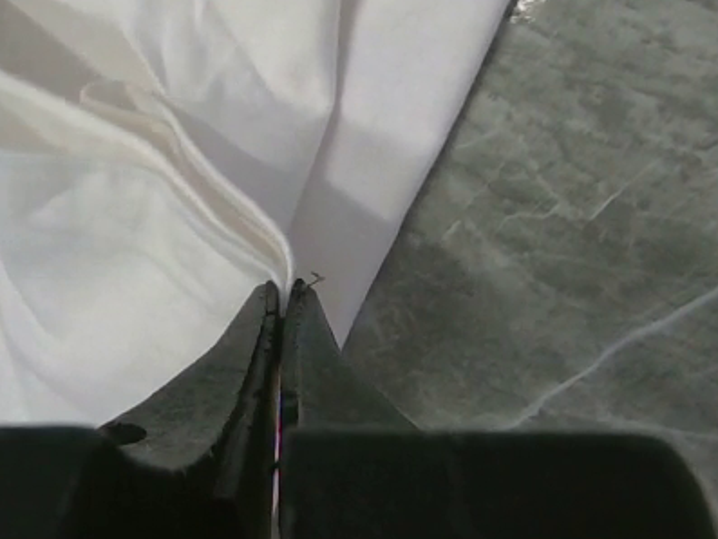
Could you tell me how far apart the surface at (427,205) and the surface at (398,109) really are (mm)?
28 mm.

Please tell me the depth of the surface at (570,151) as seen from the camera. Give it in mm.
179 mm.

Quick one: depth of the surface at (398,109) (mm)?
187 mm.

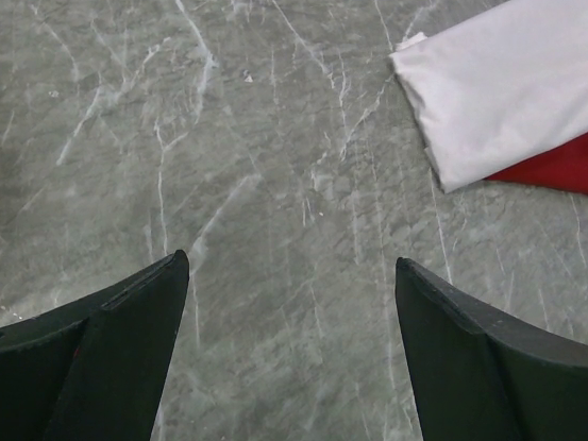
Could you tell me how far apart the surface at (322,51) and the surface at (586,118) really are (mm)?
286 mm.

Please tell me the depth of the surface at (586,118) as seen from the camera. Give it in mm.
405 mm.

Quick one: depth of the surface at (322,51) (mm)?
476 mm.

